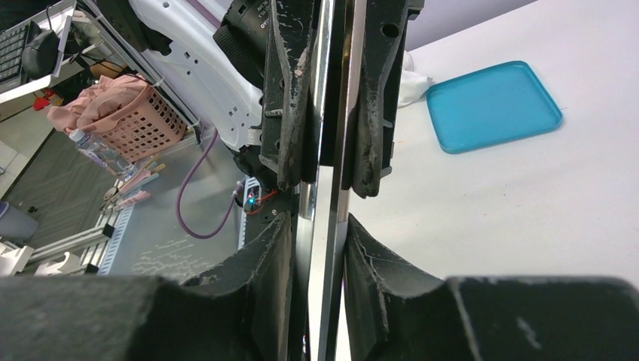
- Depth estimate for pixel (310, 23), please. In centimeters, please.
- I'd say 13 cm.
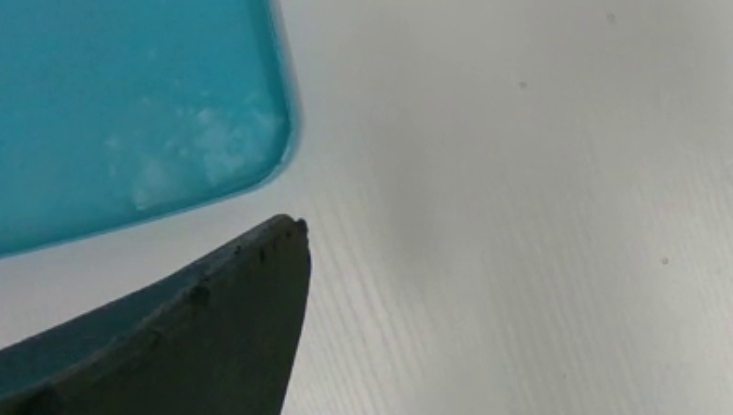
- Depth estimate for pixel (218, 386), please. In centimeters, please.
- I'd say 11 cm.
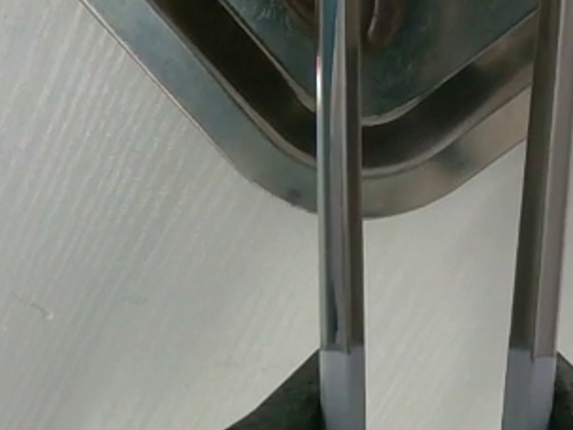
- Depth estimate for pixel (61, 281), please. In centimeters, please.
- I'd say 21 cm.
